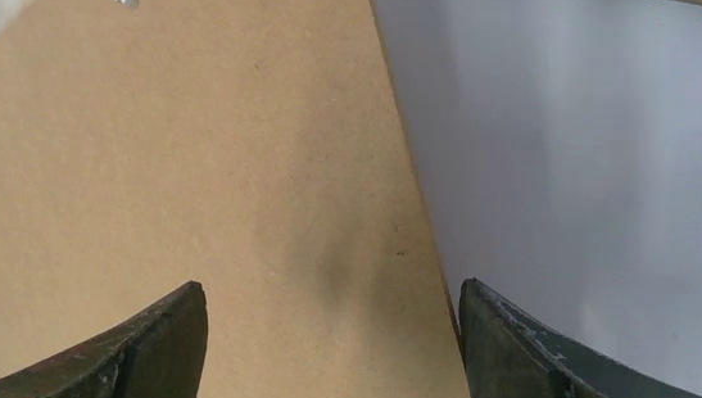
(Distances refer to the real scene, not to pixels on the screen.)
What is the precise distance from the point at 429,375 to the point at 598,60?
4.10 inches

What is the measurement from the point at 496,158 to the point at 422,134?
29 mm

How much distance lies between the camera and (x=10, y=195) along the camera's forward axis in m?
0.277

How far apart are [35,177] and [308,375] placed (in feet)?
0.565

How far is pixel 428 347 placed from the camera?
143 millimetres

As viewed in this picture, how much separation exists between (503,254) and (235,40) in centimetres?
10.9

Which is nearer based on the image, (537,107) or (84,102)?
(537,107)

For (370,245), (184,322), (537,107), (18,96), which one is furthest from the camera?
(18,96)

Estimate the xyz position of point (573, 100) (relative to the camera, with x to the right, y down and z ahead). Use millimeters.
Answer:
(68, -30, 170)

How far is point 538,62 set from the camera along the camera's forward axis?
0.578 ft

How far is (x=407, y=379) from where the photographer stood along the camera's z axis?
14.9 centimetres

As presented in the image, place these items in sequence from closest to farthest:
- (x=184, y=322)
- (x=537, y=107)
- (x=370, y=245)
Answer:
(x=184, y=322) < (x=370, y=245) < (x=537, y=107)

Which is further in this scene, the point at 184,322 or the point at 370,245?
the point at 370,245

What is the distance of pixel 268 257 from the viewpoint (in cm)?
17.0

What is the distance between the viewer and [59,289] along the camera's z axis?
0.864ft

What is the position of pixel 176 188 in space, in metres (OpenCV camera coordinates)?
(-0.060, -0.004, 0.192)

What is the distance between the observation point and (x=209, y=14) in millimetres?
164

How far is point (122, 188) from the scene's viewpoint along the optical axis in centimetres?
21.3

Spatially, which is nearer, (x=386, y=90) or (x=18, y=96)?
(x=386, y=90)

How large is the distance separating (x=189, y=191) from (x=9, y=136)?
0.137 meters

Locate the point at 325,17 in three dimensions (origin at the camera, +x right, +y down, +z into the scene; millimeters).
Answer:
(-7, -46, 142)

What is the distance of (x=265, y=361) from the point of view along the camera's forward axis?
0.594ft

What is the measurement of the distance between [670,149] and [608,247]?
33mm
